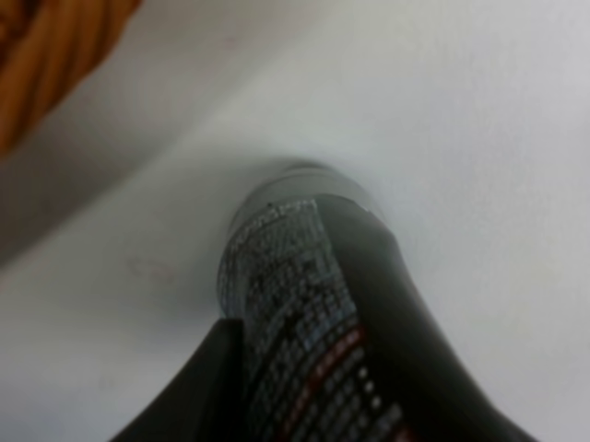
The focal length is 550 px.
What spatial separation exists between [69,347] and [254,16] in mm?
133

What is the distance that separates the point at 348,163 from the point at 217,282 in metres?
0.060

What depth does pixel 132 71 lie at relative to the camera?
167mm

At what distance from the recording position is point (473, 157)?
0.165 m

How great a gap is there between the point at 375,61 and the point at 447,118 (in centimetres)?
2.7

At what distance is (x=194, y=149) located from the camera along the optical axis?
0.173 m

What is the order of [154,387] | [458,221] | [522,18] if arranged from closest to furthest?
[522,18] → [458,221] → [154,387]

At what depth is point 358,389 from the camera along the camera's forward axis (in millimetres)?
69

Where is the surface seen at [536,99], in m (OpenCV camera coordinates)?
(0.068, -0.035, 0.158)

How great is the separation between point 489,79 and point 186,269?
11.1 centimetres

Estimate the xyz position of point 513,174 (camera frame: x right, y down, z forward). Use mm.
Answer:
(65, -15, 165)

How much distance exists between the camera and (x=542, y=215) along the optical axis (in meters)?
0.168

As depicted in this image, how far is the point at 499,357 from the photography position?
0.185 m

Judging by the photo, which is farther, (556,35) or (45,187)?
(45,187)

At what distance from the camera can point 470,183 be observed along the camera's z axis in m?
0.167

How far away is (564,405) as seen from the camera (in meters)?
0.188

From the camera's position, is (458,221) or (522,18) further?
(458,221)

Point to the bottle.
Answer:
[295,276]
